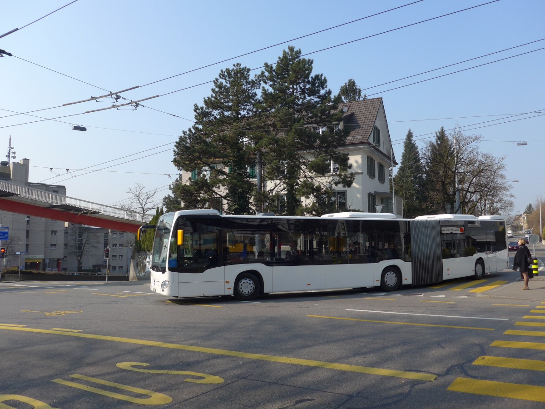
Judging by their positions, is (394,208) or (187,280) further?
(394,208)

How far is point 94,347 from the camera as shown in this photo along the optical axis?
26.9 feet

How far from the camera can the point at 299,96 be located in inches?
1308

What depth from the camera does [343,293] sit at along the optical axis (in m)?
18.2

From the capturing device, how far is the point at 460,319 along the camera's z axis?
10.9 meters

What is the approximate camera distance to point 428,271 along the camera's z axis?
1984cm

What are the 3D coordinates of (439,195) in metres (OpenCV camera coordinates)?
(18.07, -1.01, 51.47)

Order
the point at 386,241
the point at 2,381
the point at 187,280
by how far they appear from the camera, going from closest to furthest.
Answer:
the point at 2,381
the point at 187,280
the point at 386,241

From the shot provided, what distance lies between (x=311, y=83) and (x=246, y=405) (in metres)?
30.2

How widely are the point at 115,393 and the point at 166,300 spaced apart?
10977 millimetres

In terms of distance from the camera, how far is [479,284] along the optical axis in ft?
66.8

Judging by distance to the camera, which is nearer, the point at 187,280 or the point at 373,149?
the point at 187,280

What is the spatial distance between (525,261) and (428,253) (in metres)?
3.75

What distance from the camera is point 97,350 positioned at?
796cm

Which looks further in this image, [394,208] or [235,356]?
[394,208]

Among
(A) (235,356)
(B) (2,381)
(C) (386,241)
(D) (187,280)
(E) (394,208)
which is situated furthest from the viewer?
(E) (394,208)

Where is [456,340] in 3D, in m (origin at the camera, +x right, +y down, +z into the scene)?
(3.23, 2.39, 8.38)

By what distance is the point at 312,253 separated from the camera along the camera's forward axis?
16875mm

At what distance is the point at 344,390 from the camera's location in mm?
5555

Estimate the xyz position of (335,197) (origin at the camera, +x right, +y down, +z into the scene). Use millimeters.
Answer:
(5071, -563, 38156)

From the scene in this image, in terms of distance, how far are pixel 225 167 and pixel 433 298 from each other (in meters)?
24.3

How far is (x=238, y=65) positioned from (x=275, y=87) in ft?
17.3

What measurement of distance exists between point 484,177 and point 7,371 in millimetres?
49368
